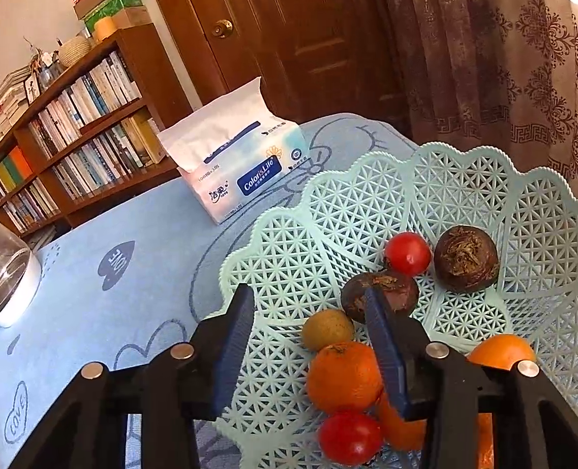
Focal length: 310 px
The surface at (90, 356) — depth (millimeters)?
232 mm
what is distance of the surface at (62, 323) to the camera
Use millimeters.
280 mm
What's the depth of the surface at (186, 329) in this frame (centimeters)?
22.0 cm
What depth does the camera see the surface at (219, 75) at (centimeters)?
106.0 cm
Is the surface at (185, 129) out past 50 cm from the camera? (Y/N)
N
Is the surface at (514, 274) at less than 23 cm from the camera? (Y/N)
Y
